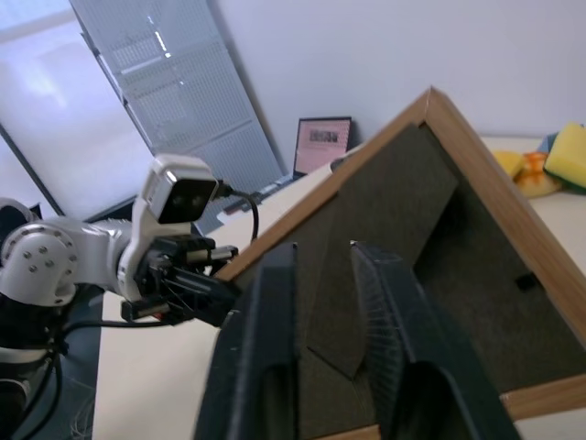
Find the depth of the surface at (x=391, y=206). It's about 6.3 inches away.
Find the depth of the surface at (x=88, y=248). It's about 12.0 inches away.
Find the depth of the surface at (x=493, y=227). It's about 5.5 inches away.
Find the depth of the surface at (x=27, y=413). It's about 13.2 inches away.
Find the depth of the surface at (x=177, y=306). It's about 9.7 inches away.
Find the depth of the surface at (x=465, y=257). It's about 5.7 inches away.
